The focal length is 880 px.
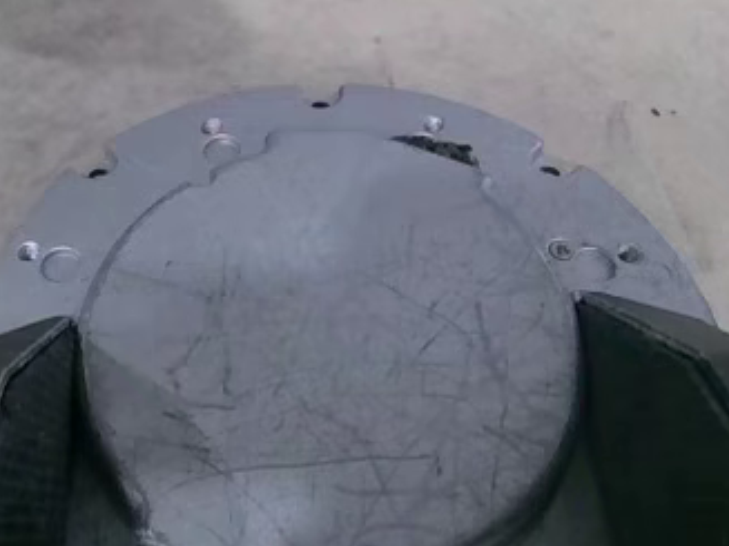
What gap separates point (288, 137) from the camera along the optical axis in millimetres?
119

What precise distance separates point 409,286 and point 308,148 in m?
0.03

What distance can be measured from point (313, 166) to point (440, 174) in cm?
1.6

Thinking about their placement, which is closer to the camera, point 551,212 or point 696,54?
point 551,212

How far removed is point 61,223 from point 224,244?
2.3cm

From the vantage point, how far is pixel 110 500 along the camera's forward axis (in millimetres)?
90

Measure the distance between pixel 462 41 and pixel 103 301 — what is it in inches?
4.39

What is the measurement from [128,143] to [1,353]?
4.7cm

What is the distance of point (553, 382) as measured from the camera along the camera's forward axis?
0.10 metres

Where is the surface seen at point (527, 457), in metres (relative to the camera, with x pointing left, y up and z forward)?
(-0.016, -0.018, 0.091)

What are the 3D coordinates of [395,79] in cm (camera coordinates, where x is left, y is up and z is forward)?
(-0.6, 3.9, 17.8)

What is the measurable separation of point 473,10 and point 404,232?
9.8 cm

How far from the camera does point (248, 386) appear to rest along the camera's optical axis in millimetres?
94

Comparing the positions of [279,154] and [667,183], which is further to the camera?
[667,183]

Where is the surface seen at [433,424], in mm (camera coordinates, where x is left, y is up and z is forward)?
(-7, -16, 93)

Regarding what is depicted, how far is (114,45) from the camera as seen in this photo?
0.18m

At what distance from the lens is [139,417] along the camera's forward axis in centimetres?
9.1

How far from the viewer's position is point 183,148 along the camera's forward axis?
4.72 inches

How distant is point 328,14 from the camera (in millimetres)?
187

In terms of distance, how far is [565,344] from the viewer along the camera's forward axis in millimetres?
99

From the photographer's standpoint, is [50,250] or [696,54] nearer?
[50,250]
